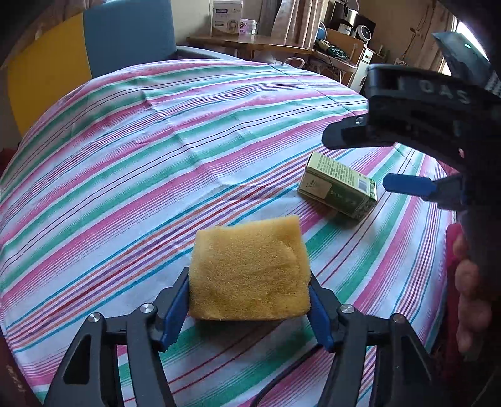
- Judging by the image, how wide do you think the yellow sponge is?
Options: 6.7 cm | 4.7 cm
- 6.7 cm
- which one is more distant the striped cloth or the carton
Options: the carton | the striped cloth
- the striped cloth
